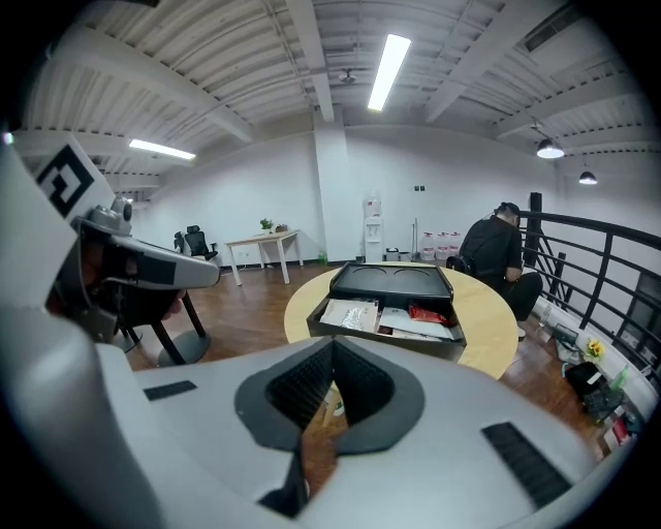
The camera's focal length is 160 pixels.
Which is nearer to us in this shot, the point at (219, 241) or the point at (464, 201)? the point at (464, 201)
I'd like the distance from the camera to the point at (380, 227). Give it in metres. Roughly is fine. 2.6 m
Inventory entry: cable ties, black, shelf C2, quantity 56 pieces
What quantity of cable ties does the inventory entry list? 56 pieces
Of the two, the small red packet at pixel (426, 314) and the point at (273, 204), which is closest to the camera? the small red packet at pixel (426, 314)
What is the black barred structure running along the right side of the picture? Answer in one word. Railing
Depth estimate for the point at (356, 288), please. Give it in metres. Roughly is fine. 0.3 m
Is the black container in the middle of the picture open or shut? It is open, with its contents showing.
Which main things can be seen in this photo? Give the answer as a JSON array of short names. ["round table", "black box", "packets", "person", "office chair", "rectangular table", "water dispenser", "black railing", "ceiling lights", "potted plant", "yellow flower"]
